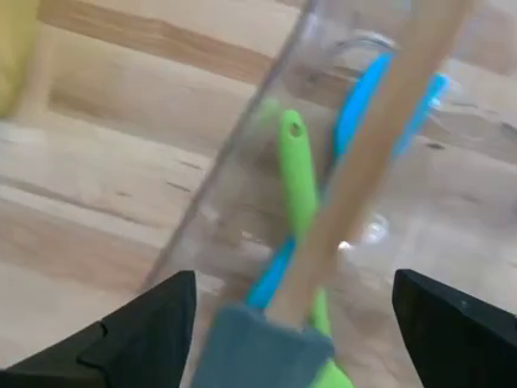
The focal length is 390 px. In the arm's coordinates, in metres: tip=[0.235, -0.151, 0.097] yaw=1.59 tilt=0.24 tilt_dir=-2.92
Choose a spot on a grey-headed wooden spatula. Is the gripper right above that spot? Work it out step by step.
Grey-headed wooden spatula: at (263, 363)
Where the gripper would land: (294, 232)
Gap right in the image ≈ -0.014 m
Gap up in the image ≈ -0.062 m
Image right, in the arm's axes = (cos(yaw), sin(yaw)) = (cos(1.59), sin(1.59)) = (-0.019, 1.000)
Image up, in the arm's axes = (-sin(yaw), cos(yaw)) = (-1.000, -0.019)
Move = gap right · image right + gap up · image up = -0.014 · (-0.019, 1.000) + (-0.062) · (-1.000, -0.019) = (0.062, -0.013) m
Goal = tip + move = (0.235, -0.151) + (0.062, -0.013) = (0.297, -0.164) m
Distance to move = √(0.062² + (-0.013)²) = 0.063 m
Lined up (within 0.02 m)? 0.063 ≥ 0.02, so no
